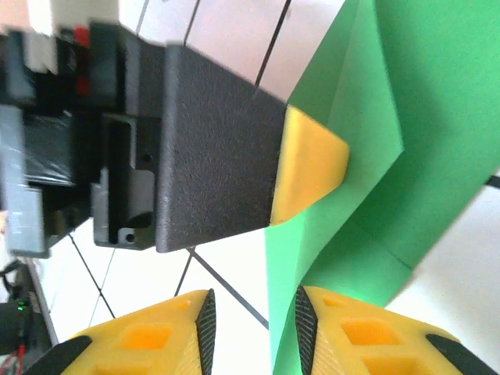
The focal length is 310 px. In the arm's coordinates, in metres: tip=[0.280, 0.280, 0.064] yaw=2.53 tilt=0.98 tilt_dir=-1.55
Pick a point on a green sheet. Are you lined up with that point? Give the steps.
Green sheet: at (424, 55)
Where the gripper would land if lowered vertically: (339, 294)
Gap right in the image ≈ 0.048 m
Gap up in the image ≈ 0.092 m
Image right, in the arm's axes = (cos(yaw), sin(yaw)) = (cos(2.53), sin(2.53)) = (-0.819, 0.574)
Image up, in the arm's axes = (-sin(yaw), cos(yaw)) = (-0.574, -0.819)
Move = gap right × image right + gap up × image up = 0.048 × (-0.819, 0.574) + 0.092 × (-0.574, -0.819) = (-0.092, -0.048) m
Target = tip + move = (0.280, 0.280) + (-0.092, -0.048) = (0.188, 0.232) m
Length of the move = √((-0.092)² + (-0.048)²) = 0.104 m
Lined up (within 0.02 m)? 0.104 ≥ 0.02, so no
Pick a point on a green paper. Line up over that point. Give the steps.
Green paper: at (356, 77)
Where the gripper would land if lowered vertically: (339, 294)
Gap right in the image ≈ 0.026 m
Gap up in the image ≈ 0.085 m
Image right, in the arm's axes = (cos(yaw), sin(yaw)) = (cos(2.53), sin(2.53)) = (-0.819, 0.574)
Image up, in the arm's axes = (-sin(yaw), cos(yaw)) = (-0.574, -0.819)
Move = gap right × image right + gap up × image up = 0.026 × (-0.819, 0.574) + 0.085 × (-0.574, -0.819) = (-0.070, -0.055) m
Target = tip + move = (0.280, 0.280) + (-0.070, -0.055) = (0.210, 0.225) m
Length of the move = √((-0.070)² + (-0.055)²) = 0.089 m
Lined up before the move (within 0.02 m)? 0.089 ≥ 0.02, so no
